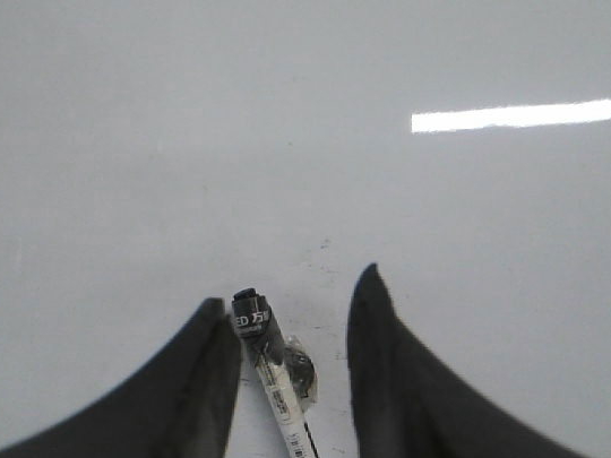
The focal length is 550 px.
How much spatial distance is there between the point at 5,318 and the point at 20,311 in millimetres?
12

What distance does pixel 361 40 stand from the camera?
297 mm

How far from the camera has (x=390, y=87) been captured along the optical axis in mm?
299

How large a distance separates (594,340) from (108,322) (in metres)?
0.276

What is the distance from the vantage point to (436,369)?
92mm

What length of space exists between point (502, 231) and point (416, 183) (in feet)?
0.172

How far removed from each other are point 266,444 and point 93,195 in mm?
181

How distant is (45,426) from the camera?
347mm

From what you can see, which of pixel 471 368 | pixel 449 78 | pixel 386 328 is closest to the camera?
pixel 386 328

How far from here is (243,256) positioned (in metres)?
0.322

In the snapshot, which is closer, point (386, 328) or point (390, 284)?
point (386, 328)

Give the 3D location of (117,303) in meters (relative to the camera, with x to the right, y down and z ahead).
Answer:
(-0.113, 0.045, 0.334)

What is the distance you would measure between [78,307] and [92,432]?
11.45 inches

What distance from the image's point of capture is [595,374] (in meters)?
0.309

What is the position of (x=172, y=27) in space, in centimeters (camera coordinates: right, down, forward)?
(-7.5, -11.3, 30.8)

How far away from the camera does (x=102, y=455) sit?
63 millimetres

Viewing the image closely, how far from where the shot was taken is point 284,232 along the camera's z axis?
0.318 metres

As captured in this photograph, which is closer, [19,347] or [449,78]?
[449,78]

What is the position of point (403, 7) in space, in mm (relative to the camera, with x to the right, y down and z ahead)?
(52, -117, 293)

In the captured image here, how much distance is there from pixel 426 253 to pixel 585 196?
8.7 centimetres

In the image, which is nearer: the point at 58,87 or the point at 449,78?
the point at 449,78

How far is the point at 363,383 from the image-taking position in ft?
0.351

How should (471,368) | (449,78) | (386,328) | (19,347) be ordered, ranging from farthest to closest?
(19,347)
(471,368)
(449,78)
(386,328)
